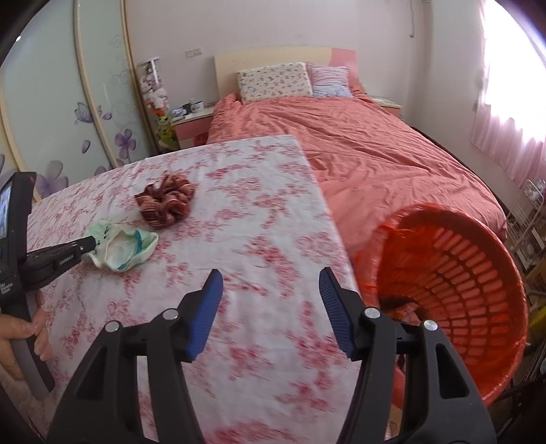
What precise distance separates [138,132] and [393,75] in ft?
9.910

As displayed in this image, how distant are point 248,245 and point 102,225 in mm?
224

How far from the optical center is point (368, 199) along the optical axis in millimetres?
604

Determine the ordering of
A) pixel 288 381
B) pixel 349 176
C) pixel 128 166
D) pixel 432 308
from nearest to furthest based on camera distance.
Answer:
1. pixel 288 381
2. pixel 432 308
3. pixel 128 166
4. pixel 349 176

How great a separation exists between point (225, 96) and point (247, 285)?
6.895ft

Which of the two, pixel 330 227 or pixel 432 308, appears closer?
pixel 330 227

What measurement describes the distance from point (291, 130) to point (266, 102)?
2.411ft

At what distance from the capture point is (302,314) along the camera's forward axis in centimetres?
15.1

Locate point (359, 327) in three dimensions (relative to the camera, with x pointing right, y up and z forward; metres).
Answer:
(0.035, -0.041, 0.071)

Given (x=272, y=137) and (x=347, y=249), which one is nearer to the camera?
(x=272, y=137)

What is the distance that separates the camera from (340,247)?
0.635ft

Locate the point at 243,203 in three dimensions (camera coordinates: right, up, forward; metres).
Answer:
(-0.034, 0.024, 0.252)

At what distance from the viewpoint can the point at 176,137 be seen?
1.916 m

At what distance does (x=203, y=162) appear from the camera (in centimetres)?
34.1

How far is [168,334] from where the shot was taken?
62mm

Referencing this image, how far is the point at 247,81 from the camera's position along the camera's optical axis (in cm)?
158.3

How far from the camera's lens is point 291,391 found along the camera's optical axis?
0.109 meters

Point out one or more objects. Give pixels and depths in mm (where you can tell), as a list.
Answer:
- coral cover (375,147): 910 mm
- sock (126,248): 206 mm
- orange basket (454,283)
- nightstand (191,120): 1646 mm
- wire rack (532,212)
